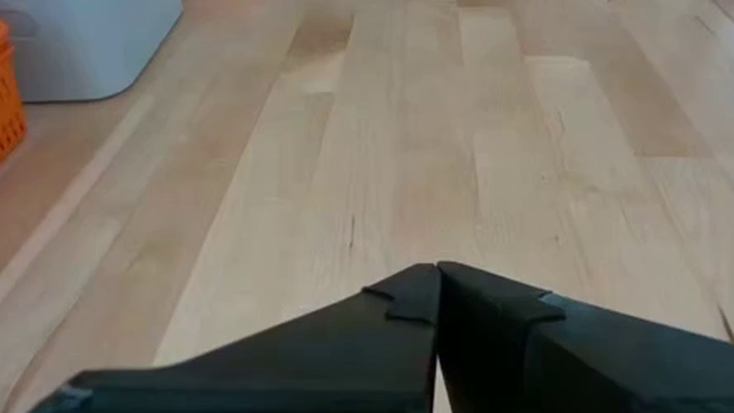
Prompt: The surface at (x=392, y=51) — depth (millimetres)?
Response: About 432 mm

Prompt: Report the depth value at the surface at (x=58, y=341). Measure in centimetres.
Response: About 23.4 cm

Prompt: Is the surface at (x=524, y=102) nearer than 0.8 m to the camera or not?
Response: Yes

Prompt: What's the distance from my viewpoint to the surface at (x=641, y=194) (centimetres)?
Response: About 28.7 cm

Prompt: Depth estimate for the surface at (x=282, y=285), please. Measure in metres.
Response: About 0.252 m

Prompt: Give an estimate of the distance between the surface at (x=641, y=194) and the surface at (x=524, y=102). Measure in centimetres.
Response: About 11.1 cm

